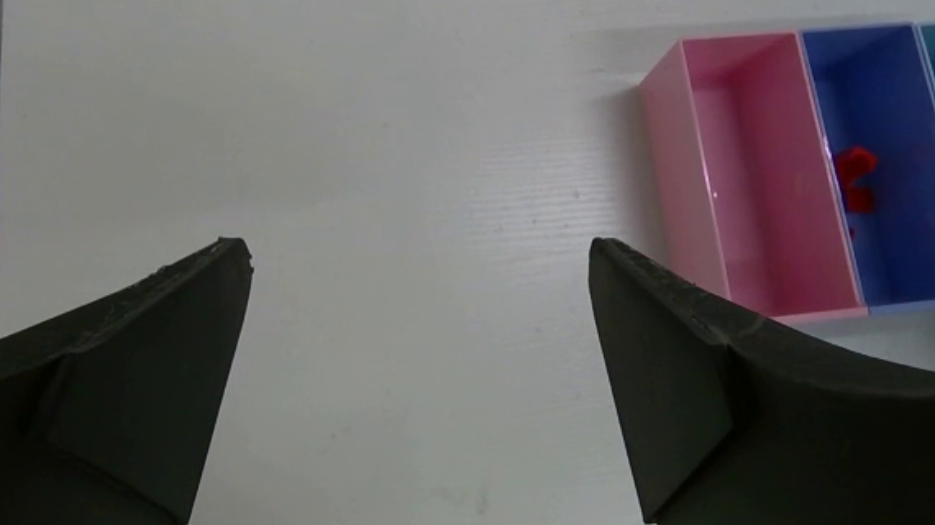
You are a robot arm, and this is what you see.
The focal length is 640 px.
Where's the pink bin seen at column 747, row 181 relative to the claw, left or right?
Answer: Right
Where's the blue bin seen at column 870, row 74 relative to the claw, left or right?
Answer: Right
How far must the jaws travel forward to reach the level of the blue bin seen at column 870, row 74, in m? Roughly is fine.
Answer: 0.23 metres
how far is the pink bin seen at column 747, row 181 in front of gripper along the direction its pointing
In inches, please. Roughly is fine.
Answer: 7 inches
